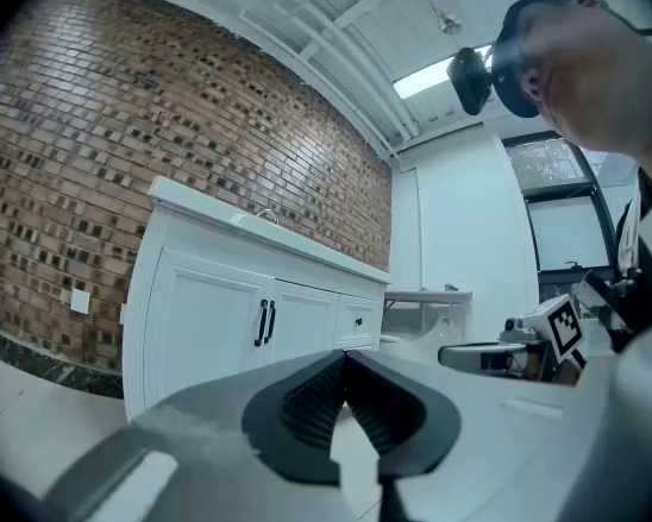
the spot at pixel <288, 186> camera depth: 109.5 centimetres
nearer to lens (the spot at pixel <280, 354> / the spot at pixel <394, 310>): the spot at pixel <280, 354>
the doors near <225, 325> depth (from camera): 44.7 centimetres
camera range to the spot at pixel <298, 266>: 61.6 centimetres
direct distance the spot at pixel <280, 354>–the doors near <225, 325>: 20.6 centimetres
